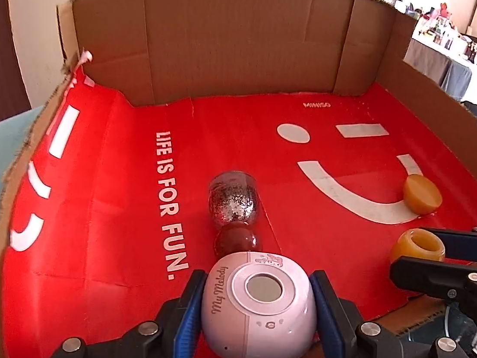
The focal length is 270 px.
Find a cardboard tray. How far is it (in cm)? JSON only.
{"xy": [162, 40], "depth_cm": 20.4}
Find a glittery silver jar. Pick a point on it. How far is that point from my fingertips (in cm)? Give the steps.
Where the fingertips would meet: pixel (256, 279), depth ≈ 13.1 cm
Glittery silver jar: pixel (232, 190), depth ≈ 15.1 cm
Ahead = object depth − fingertip depth = 15.1 − 13.1 = 2.0 cm
Right of the fingertips ≈ -1.4 cm
Down from the fingertips ≈ -4.6 cm
Distance = √(ahead² + right² + down²) = √(2.0² + (-1.4)² + (-4.6)²) = 5.2 cm
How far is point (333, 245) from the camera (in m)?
0.167
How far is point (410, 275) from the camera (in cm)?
12.0
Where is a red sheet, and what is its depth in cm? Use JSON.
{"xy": [88, 270], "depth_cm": 12.0}
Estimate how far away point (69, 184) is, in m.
0.142
